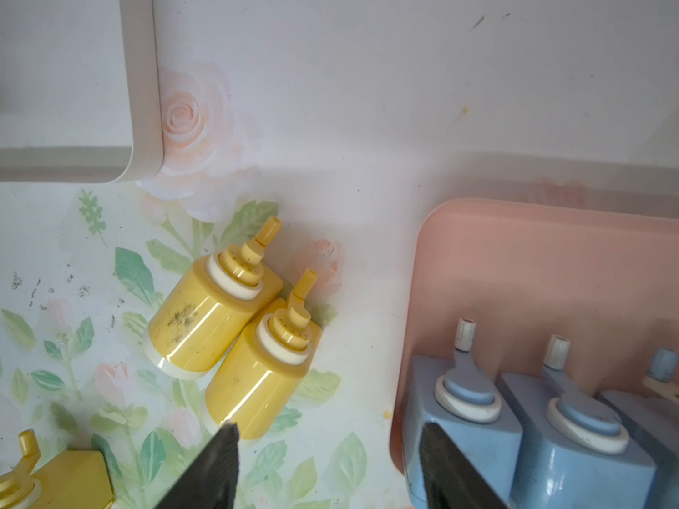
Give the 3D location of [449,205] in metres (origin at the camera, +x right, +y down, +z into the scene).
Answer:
(0.078, -0.032, 0.222)

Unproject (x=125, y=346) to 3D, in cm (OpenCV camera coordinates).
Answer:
(-19.5, 7.8, 27.0)

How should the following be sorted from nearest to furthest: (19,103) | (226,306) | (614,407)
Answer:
(226,306)
(614,407)
(19,103)

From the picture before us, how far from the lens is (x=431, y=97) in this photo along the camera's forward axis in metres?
0.22

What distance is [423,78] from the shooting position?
0.710 ft

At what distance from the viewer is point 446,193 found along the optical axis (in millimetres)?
225

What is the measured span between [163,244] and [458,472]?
0.26 metres

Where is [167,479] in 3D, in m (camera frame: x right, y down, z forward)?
(-0.166, 0.203, 0.285)

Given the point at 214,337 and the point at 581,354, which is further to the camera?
the point at 581,354

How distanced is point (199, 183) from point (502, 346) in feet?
0.86

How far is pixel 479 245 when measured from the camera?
0.23 m

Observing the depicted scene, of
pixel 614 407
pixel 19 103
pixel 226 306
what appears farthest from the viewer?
pixel 19 103

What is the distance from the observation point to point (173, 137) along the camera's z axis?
23.9 centimetres

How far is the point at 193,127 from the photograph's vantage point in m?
0.24

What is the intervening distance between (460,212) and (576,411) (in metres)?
0.13

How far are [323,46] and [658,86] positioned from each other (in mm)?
218

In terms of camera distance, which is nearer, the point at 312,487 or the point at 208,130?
the point at 208,130

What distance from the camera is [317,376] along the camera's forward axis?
255 millimetres

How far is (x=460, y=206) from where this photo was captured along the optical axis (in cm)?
22.2

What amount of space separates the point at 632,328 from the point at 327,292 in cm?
21.7

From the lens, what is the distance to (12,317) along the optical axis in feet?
0.92

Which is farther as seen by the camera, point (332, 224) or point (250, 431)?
point (332, 224)

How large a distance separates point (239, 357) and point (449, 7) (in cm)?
24.8
